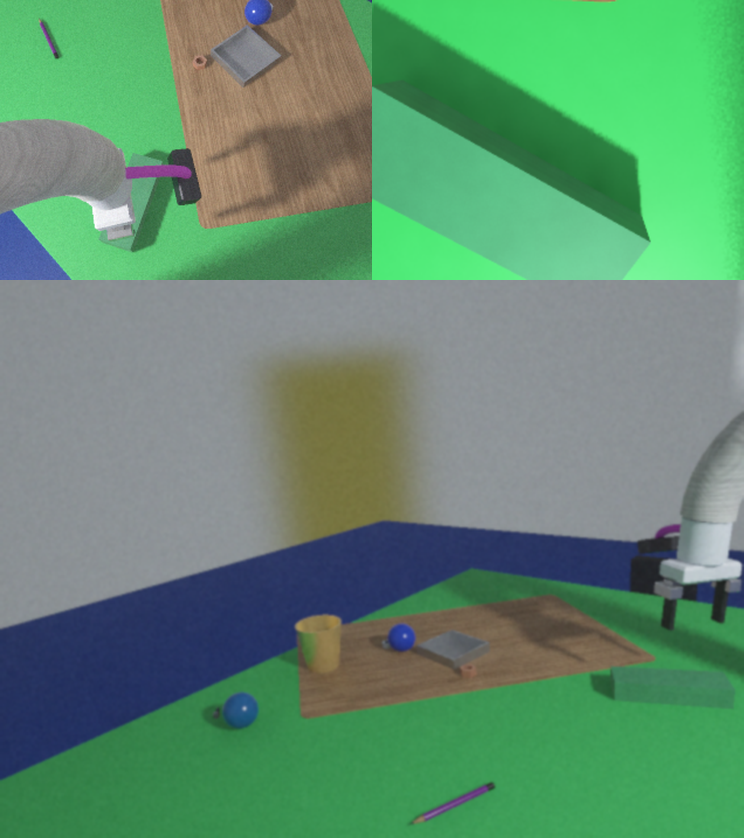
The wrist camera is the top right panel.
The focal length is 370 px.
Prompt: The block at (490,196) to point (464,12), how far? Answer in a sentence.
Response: The block at (490,196) and point (464,12) sit about 98 mm from each other.

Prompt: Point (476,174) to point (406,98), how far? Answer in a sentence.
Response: Point (476,174) and point (406,98) sit about 51 mm from each other.

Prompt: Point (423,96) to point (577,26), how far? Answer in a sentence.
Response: Point (423,96) and point (577,26) sit about 92 mm from each other.

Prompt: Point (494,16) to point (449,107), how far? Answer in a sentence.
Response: Point (494,16) and point (449,107) sit about 56 mm from each other.

